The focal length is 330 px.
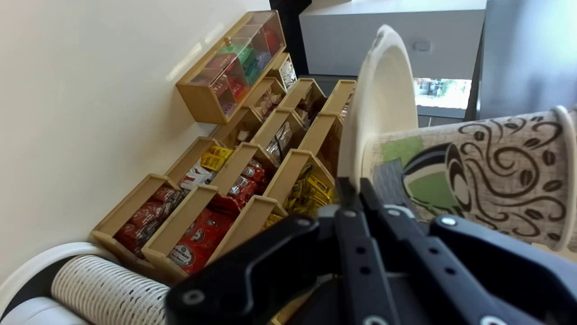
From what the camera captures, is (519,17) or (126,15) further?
(519,17)

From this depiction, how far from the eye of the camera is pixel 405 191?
0.713 ft

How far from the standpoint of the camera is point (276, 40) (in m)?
0.941

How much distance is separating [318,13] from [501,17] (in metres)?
2.248

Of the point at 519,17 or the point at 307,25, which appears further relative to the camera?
the point at 307,25

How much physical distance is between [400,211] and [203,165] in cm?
68.1

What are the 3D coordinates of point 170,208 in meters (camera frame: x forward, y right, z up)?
(0.652, -0.238, -0.088)

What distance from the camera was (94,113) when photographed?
57.9cm

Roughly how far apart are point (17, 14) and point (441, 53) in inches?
105.25

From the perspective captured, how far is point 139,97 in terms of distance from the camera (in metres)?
0.658

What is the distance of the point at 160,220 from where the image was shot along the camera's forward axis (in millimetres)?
634

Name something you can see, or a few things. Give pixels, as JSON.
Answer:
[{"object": "round white plate", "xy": [382, 81]}]

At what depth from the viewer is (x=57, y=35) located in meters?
0.511

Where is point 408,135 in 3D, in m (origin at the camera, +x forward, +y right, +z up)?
(0.221, 0.078, 0.019)

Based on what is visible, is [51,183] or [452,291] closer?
[452,291]

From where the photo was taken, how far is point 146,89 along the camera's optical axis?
2.199ft

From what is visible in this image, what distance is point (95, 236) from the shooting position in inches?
23.65

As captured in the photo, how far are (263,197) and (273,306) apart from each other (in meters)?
0.479
